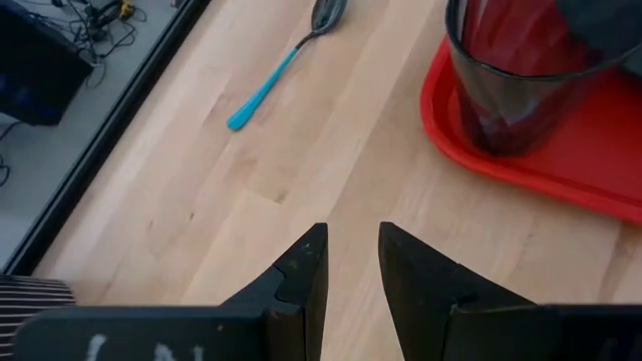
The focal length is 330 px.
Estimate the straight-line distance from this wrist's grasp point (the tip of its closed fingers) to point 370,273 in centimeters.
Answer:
15.0

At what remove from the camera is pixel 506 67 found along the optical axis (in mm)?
237

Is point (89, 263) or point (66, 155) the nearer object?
point (89, 263)

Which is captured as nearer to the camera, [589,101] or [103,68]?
[589,101]

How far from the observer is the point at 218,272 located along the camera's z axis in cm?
29.2

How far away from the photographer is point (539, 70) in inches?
8.98

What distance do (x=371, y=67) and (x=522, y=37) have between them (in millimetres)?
134

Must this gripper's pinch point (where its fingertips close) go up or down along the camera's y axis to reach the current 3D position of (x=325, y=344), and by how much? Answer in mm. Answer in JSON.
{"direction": "down", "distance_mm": 101}

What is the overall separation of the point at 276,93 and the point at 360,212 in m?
0.162

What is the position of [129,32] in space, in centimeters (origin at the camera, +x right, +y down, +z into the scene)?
(-121.0, -94.2, 200.7)

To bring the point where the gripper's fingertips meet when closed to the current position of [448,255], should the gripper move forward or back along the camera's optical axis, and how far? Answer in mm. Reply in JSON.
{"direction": "forward", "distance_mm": 126}

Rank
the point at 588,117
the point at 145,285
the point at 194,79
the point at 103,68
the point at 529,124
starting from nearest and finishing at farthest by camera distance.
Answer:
1. the point at 529,124
2. the point at 588,117
3. the point at 145,285
4. the point at 194,79
5. the point at 103,68

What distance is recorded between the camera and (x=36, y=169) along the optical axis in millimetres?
1847

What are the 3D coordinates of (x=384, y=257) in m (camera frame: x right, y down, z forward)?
(0.018, 0.022, 0.095)

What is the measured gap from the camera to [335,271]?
0.847ft

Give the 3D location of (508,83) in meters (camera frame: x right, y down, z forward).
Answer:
(0.088, -0.048, 0.154)

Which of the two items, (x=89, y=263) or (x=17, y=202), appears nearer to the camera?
(x=89, y=263)

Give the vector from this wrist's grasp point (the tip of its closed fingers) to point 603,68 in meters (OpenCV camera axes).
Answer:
(0.110, -0.069, 0.029)

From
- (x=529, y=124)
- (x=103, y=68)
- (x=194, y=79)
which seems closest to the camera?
(x=529, y=124)

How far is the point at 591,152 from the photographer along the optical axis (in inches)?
8.91

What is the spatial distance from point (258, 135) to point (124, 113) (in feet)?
0.654

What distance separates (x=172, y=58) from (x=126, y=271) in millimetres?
273

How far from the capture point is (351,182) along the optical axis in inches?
11.08

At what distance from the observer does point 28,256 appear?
35.7cm

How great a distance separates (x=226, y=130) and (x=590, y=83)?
305 millimetres

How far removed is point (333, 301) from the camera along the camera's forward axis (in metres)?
0.251

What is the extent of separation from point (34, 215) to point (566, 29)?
7.522ft
